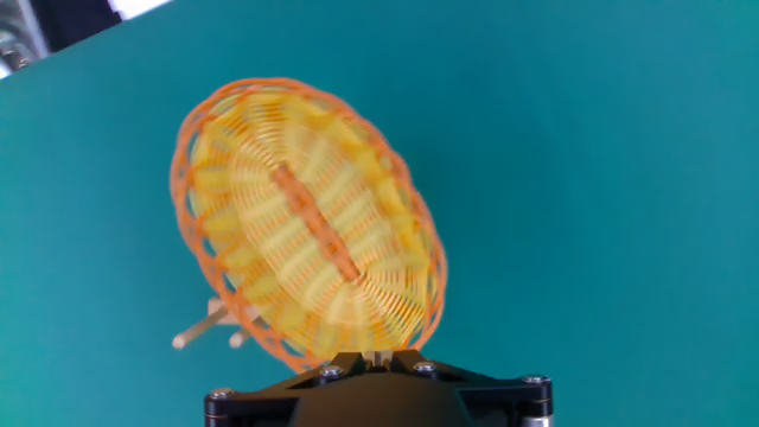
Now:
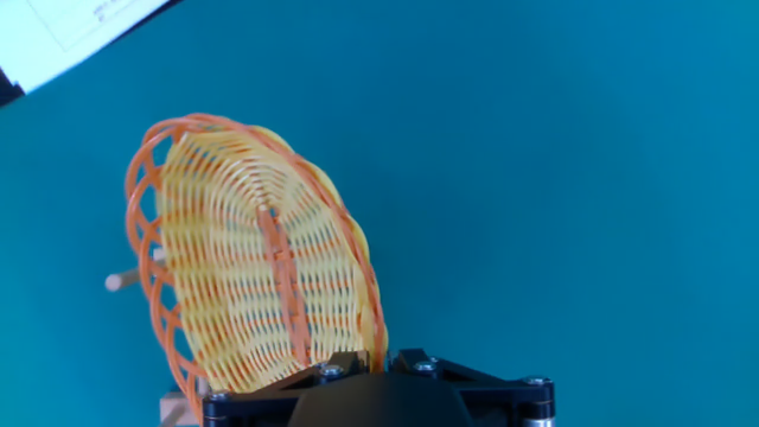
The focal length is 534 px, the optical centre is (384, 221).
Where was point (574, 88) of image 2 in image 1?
[586, 87]
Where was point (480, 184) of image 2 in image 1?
[493, 160]
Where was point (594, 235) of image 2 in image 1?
[590, 218]
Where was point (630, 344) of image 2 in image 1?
[612, 321]
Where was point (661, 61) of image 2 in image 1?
[668, 72]
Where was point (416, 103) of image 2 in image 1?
[446, 85]
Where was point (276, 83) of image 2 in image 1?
[332, 55]
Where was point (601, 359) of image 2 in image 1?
[583, 331]
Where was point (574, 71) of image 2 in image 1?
[588, 73]
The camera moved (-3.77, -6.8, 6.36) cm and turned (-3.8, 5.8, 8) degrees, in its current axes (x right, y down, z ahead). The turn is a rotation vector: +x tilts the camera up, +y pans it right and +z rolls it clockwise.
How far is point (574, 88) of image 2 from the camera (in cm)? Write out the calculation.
In image 1: (586, 87)
Lens distortion: small
With the camera's turn undone = (586, 87) rotated by (3.8, -5.8, -8) degrees = (507, 30)
Shift in x = 507 - 574 = -67 px
Pixels from centre = 507 - 384 = 123 px
Depth = (focal length * move right - pixels from centre * move ahead) / shift = (534 * (-3.77) - 123 * 6.36) / (-67) = (-2013.18 - 782.28) / (-67) = -2795.46 / (-67) = 41.7 cm
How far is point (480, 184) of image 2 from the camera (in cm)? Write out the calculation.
In image 1: (493, 160)
Lens distortion: small
With the camera's turn undone = (493, 160) rotated by (3.8, -5.8, -8) degrees = (427, 114)
Shift in y = 114 - 184 = -70 px
Pixels from centre = 114 - 221 = -107 px
Depth = (focal length * move down - pixels from centre * move ahead) / shift = (534 * (-6.8) - (-107) * 6.36) / (-70) = (-3631.2 - (-680.52)) / (-70) = -2950.68 / (-70) = 42.2 cm
